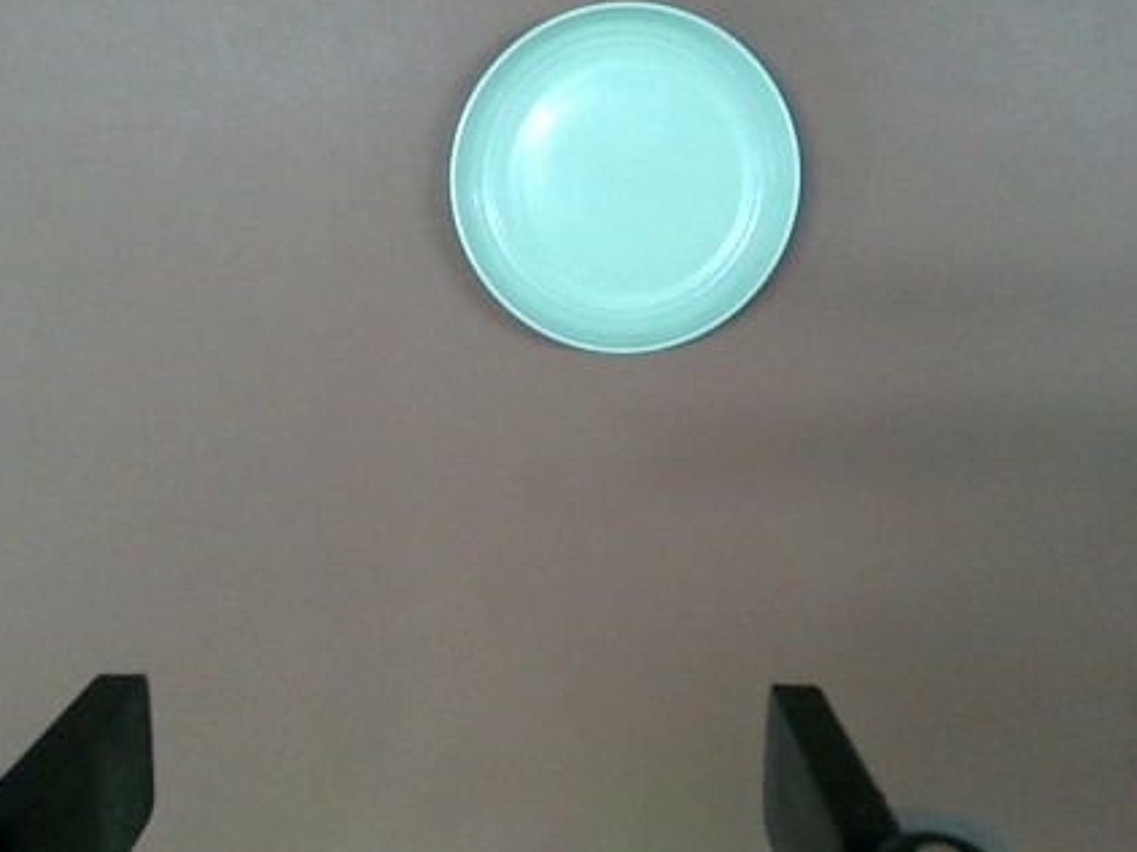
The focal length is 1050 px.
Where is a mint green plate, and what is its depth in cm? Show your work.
Pixel: (623, 173)
Endpoints: (451, 177), (798, 177)
Size in the image = 798 − 451 = 347 px
Actual size ≈ 20.0 cm
Distance from the camera = focal length × actual size ÷ size in the image = 1050 × 20.0 ÷ 347 = 60.5 cm
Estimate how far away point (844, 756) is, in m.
0.128
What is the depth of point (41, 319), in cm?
65.8
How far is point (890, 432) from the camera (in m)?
0.648
